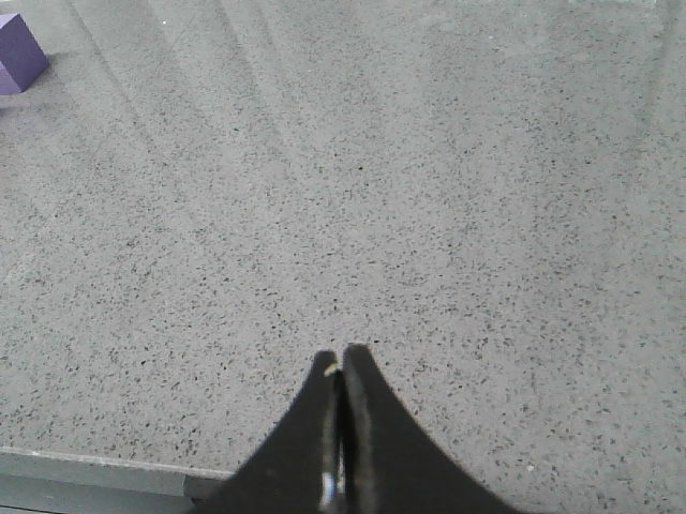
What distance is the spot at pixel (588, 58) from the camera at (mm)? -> 417mm.
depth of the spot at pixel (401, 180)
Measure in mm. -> 361mm.
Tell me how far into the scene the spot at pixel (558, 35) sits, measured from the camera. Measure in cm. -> 44.8cm.
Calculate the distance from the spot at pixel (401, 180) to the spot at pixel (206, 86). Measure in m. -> 0.242m.
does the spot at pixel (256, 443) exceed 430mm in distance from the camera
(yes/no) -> No.
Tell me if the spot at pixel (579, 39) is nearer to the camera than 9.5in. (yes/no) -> No.
